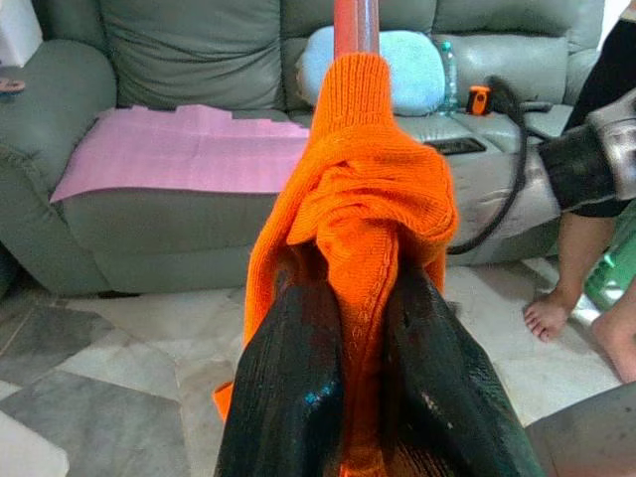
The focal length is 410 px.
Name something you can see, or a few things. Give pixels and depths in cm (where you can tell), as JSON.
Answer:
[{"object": "hanger bar", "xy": [357, 24]}, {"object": "bunched orange garment", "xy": [368, 199], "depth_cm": 7.3}]

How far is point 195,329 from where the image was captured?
1096mm

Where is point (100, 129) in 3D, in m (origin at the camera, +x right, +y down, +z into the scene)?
(-0.554, -0.272, 1.006)

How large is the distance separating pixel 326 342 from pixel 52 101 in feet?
3.56

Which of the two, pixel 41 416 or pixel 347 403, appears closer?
pixel 347 403

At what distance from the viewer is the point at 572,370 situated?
3.592 ft

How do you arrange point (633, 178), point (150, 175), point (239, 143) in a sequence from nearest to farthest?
point (633, 178)
point (150, 175)
point (239, 143)

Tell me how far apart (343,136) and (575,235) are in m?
1.21

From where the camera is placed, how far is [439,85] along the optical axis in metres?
1.28

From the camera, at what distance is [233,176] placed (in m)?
0.93

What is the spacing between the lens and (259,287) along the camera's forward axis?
97 millimetres

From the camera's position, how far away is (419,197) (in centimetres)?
7.3

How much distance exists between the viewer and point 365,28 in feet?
0.34

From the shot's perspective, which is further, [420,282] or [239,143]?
[239,143]

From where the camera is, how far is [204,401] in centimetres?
94.8

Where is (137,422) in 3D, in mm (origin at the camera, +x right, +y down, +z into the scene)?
(-413, 422, 901)

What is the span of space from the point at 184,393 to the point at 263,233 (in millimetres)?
997

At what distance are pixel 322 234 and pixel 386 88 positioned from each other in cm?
4.0
